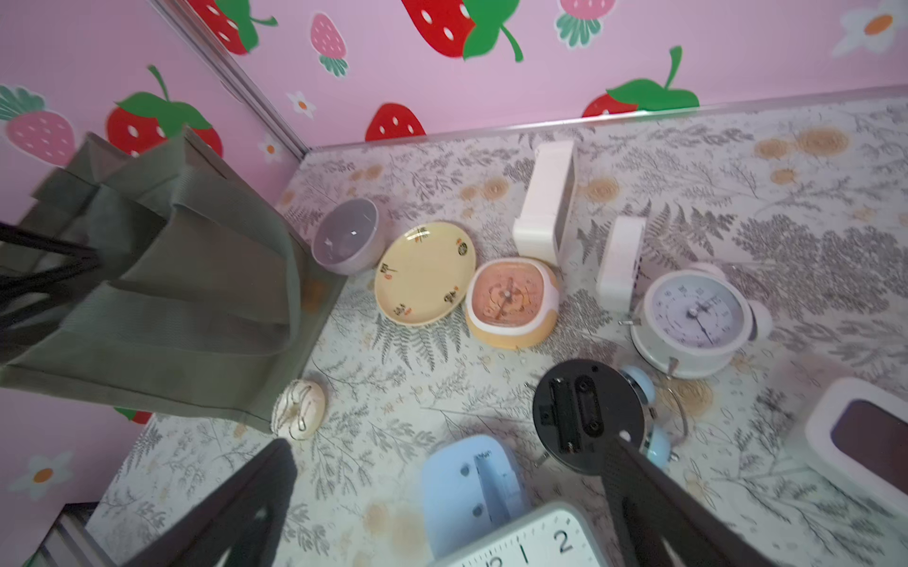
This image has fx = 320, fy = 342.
**If the wrist turned the camera away from the alarm clock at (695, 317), would it be turning right or left?**
left

**Which way should the gripper drift, right or left, to steer clear of the alarm clock?**
left

